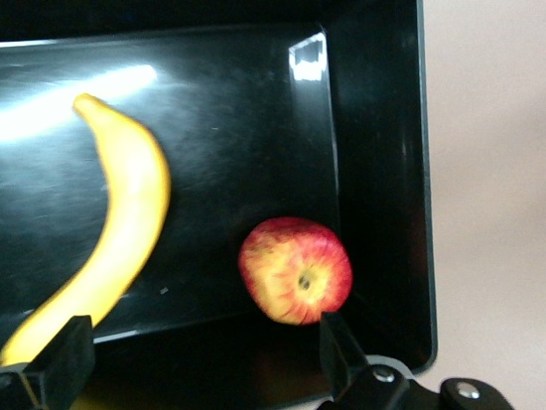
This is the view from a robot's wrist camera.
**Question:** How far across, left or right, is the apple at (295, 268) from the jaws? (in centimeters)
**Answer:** right by 4.9 centimeters

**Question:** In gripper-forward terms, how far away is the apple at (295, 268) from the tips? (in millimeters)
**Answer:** 75 millimeters

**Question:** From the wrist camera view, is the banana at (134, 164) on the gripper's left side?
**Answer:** yes

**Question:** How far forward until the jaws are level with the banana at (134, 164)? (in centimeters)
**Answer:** 8.9 centimeters

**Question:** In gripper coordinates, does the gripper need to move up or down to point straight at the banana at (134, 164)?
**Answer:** up

